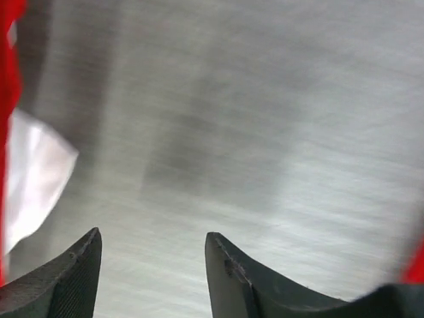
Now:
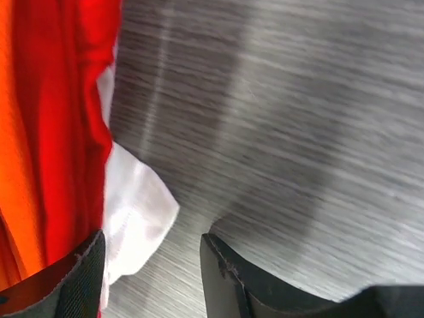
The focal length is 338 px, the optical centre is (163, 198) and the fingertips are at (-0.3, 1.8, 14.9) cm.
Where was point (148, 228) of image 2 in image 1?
[45, 183]
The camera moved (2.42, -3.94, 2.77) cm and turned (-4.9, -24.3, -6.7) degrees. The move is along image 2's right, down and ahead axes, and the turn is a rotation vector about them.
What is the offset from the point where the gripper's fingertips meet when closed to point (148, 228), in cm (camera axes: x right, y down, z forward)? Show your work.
In image 1: (45, 183)
Lens distortion: small
With the camera's turn undone = (45, 183) rotated by (4.9, 24.3, 6.7) degrees = (196, 150)
Disparity in y = 150 - 228 = -78 px
Pixels from centre = 150 - 198 = -48 px
Depth = (focal length * move down - pixels from centre * move ahead) / disparity = (338 * (-3.94) - (-48) * 2.77) / (-78) = (-1331.72 - (-132.96)) / (-78) = -1198.76 / (-78) = 15.4 cm
Right of the camera = (x - centre x) * depth / focal length = (148 - 163) * 15.4 / 338 = -0.7 cm
Down from the camera = (y - centre y) * depth / focal length = (228 - 198) * 15.4 / 338 = 1.4 cm
From the fingertips = (right, down, depth) - fingertips = (-0.7, 1.4, 15.4) - (-0.3, 1.8, 14.9) = (-0.4, -0.4, 0.5) cm
If I closed now, would that point be between the fingertips? maybe
